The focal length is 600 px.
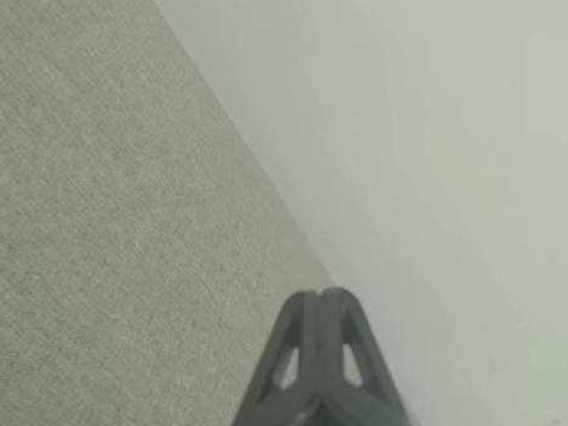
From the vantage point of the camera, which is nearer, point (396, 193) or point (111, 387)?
point (111, 387)

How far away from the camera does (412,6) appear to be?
1.808 ft

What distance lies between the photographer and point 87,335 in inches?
8.47

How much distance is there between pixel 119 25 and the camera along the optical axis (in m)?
0.327

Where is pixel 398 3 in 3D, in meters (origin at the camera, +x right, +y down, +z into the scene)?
(0.105, -0.191, 0.552)

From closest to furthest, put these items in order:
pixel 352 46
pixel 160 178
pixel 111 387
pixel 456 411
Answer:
pixel 111 387, pixel 160 178, pixel 352 46, pixel 456 411

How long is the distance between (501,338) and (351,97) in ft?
1.197

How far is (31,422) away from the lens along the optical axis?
0.601ft

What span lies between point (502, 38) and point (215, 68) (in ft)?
0.898

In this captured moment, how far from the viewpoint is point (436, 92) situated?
586mm

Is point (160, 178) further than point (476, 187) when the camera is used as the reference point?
No

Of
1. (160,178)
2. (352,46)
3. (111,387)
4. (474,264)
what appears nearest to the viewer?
(111,387)

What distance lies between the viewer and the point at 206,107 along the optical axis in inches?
14.79

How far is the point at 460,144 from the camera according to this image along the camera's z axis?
0.608m

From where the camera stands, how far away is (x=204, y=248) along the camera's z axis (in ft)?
1.001

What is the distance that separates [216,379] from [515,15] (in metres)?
0.444

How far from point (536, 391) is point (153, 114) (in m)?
0.673

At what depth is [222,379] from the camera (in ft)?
0.896

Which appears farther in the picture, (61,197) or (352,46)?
(352,46)

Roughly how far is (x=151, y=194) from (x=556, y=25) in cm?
43.2

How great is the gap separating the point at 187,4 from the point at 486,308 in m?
0.471

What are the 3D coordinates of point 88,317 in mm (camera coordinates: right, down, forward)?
(-68, 37, 220)

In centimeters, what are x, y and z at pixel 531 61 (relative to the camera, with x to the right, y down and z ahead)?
(23.6, -14.4, 55.8)
